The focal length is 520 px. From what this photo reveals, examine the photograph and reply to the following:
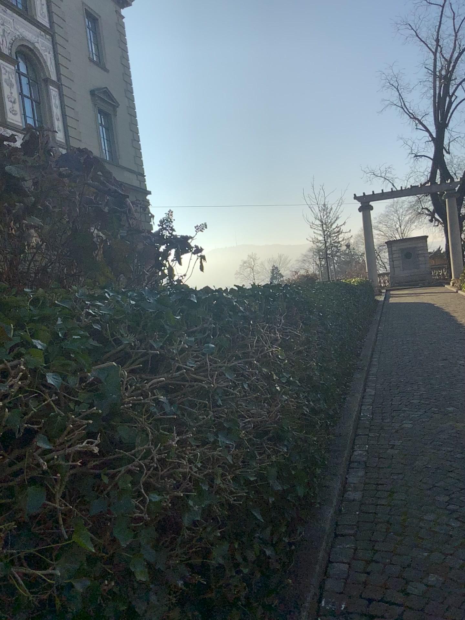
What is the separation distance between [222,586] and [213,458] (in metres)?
0.41

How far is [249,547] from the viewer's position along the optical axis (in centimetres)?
190

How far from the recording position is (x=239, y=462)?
6.90 feet

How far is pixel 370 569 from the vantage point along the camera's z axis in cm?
269

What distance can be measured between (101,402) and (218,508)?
55cm

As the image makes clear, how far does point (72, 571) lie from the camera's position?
1.05m

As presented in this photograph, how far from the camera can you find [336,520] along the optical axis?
3.22 metres

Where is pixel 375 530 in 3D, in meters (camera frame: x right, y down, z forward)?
(0.86, 1.35, 3.06)

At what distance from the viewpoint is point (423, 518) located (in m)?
3.13

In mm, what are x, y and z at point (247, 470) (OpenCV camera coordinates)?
(64, 683, 2111)

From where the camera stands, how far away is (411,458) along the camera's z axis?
4078mm

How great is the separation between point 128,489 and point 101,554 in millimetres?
203

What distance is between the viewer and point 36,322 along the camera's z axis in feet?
4.49

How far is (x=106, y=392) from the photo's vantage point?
55.3 inches

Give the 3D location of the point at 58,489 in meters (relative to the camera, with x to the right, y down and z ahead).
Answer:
(-0.37, 0.40, 1.10)
